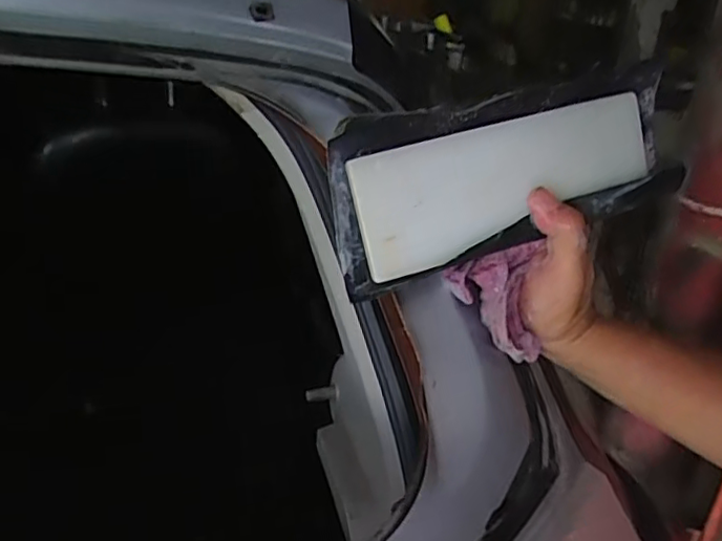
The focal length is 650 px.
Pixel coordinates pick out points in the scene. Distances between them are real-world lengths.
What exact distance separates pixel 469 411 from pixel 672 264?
1.539 meters

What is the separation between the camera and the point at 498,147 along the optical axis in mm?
409

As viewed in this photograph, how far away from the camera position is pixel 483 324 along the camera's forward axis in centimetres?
44.7

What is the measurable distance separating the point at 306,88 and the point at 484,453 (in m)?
0.270

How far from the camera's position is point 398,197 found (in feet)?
1.311

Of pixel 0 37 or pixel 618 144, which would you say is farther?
pixel 618 144

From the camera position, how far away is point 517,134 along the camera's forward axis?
41.3 cm

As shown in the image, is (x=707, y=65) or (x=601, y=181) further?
(x=707, y=65)

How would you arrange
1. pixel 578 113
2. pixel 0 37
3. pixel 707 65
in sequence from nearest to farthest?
pixel 0 37 < pixel 578 113 < pixel 707 65

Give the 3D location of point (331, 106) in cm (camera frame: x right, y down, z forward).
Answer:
(-2.1, -11.6, 45.9)

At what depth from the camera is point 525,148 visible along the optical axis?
41.3 centimetres

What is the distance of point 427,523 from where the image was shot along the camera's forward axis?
37.3 cm

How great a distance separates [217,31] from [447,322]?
24.7 cm

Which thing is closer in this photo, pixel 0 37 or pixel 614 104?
pixel 0 37

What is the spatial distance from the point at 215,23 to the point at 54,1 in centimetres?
9.6

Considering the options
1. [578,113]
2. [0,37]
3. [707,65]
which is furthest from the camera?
[707,65]

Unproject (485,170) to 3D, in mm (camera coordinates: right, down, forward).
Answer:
(78, -63, 405)

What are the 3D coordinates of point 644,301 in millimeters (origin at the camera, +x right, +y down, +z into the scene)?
(787, 85, 1806)

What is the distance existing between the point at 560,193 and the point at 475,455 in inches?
6.94

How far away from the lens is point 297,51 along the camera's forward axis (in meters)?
0.458

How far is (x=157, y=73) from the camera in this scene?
39.9 centimetres

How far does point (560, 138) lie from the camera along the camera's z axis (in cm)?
41.8

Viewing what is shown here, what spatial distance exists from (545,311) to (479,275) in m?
0.049
